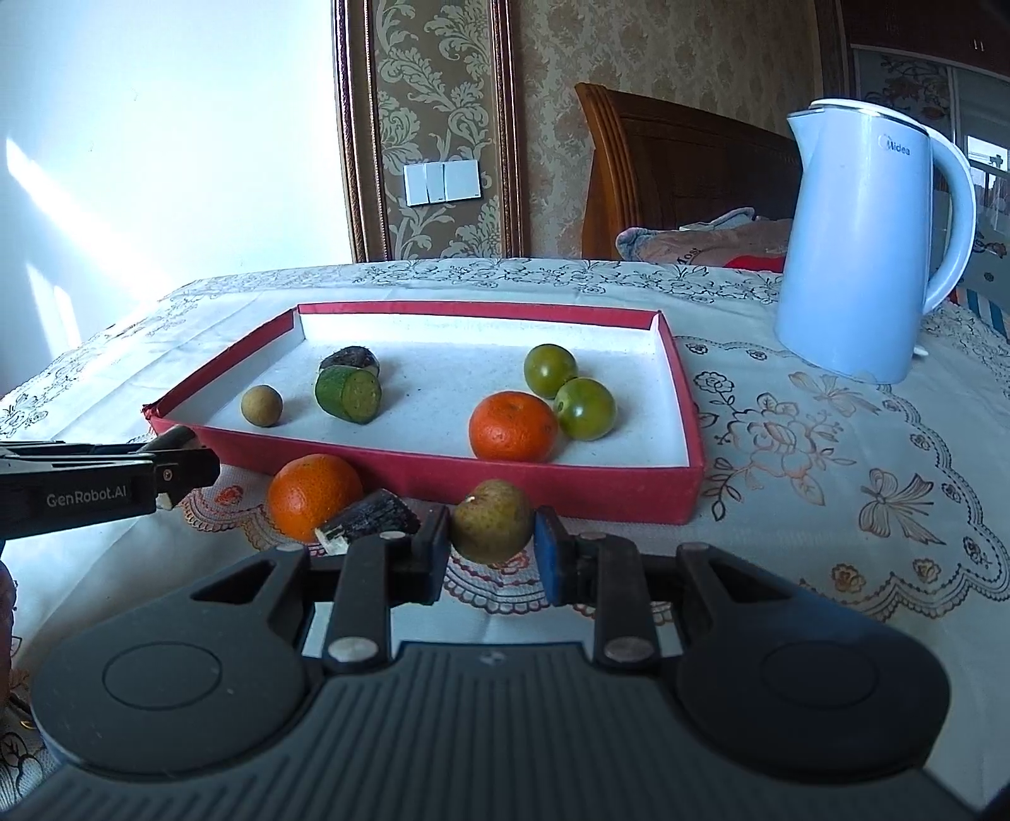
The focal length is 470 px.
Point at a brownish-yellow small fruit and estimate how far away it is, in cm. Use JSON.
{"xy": [492, 523], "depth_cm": 13.0}
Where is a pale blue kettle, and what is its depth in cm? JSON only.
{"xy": [857, 295], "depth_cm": 29.0}
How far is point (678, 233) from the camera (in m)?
1.106
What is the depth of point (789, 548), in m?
0.177
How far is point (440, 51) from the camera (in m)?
0.801
